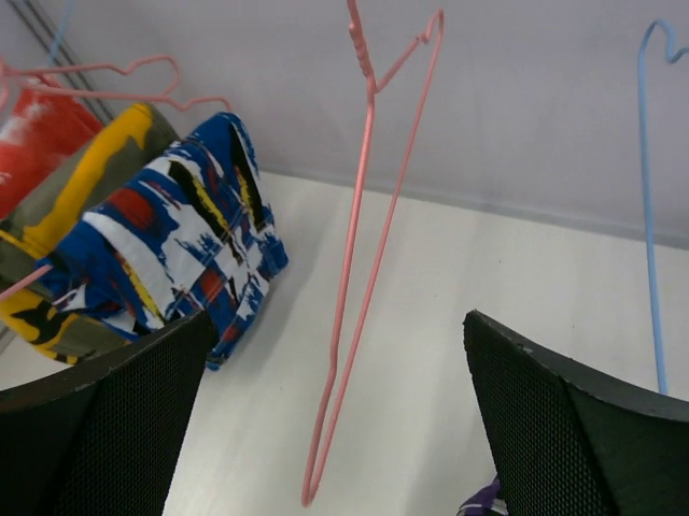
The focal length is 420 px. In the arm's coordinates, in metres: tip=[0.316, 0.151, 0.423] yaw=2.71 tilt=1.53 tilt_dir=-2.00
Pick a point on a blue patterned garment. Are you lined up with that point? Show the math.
Blue patterned garment: at (183, 241)
Where the gripper would land if lowered vertically: (388, 500)
Error right in the picture ≈ -0.179 m
Error up in the picture ≈ 0.198 m
Picture right, in the arm's axes = (cos(yaw), sin(yaw)) = (cos(2.71), sin(2.71)) = (-0.908, 0.418)
Picture up, in the arm's axes = (-sin(yaw), cos(yaw)) = (-0.418, -0.908)
Move = error right * picture right + error up * picture up = -0.179 * (-0.908, 0.418) + 0.198 * (-0.418, -0.908) = (0.080, -0.255) m
Target = tip + move = (0.316, 0.151) + (0.080, -0.255) = (0.396, -0.104) m
Length of the move = sqrt(0.080^2 + (-0.255)^2) = 0.267 m
Lined up (within 0.02 m)? 0.267 >= 0.02, so no
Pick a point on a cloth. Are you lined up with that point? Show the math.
Cloth: at (137, 137)
Where the gripper would land if lowered vertically: (388, 500)
Error right in the picture ≈ -0.232 m
Error up in the picture ≈ 0.304 m
Picture right, in the arm's axes = (cos(yaw), sin(yaw)) = (cos(2.71), sin(2.71)) = (-0.908, 0.418)
Picture up, in the arm's axes = (-sin(yaw), cos(yaw)) = (-0.418, -0.908)
Move = error right * picture right + error up * picture up = -0.232 * (-0.908, 0.418) + 0.304 * (-0.418, -0.908) = (0.084, -0.373) m
Target = tip + move = (0.316, 0.151) + (0.084, -0.373) = (0.400, -0.222) m
Length of the move = sqrt(0.084^2 + (-0.373)^2) = 0.382 m
Lined up (within 0.02 m)? 0.382 >= 0.02, so no
